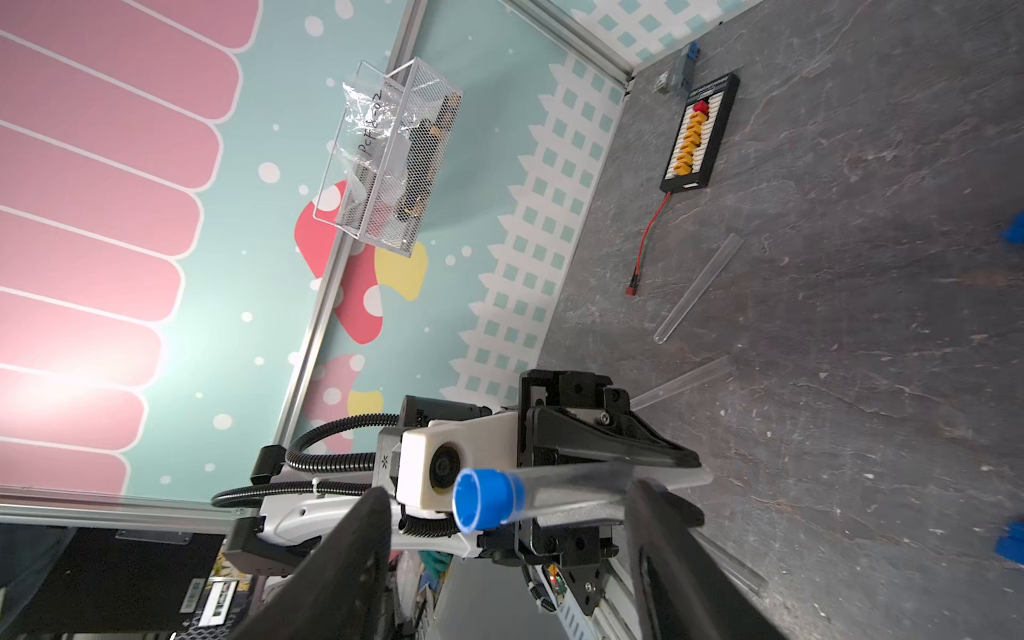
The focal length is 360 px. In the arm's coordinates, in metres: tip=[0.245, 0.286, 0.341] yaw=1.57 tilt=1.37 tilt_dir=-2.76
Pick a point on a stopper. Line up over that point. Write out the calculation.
Stopper: at (481, 502)
Spot straight below the gripper: (987, 582)
Offset right in the picture: about -0.014 m
Offset up in the picture: about 0.005 m
Picture right, in the arm's axes = (cos(yaw), sin(yaw)) = (cos(1.57), sin(1.57)) = (0.001, 1.000)
Picture up, in the arm's axes = (-sin(yaw), cos(yaw)) = (-1.000, 0.001)
Move = offset right * picture right + offset up * picture up = -0.014 * (0.001, 1.000) + 0.005 * (-1.000, 0.001) = (-0.005, -0.014) m
New position = tip + move = (0.245, 0.286) + (-0.005, -0.014) = (0.240, 0.272) m
Distance to move = sqrt((-0.005)^2 + (-0.014)^2) = 0.015 m
Lined up already (within 0.02 m)? 0.015 < 0.02, so yes
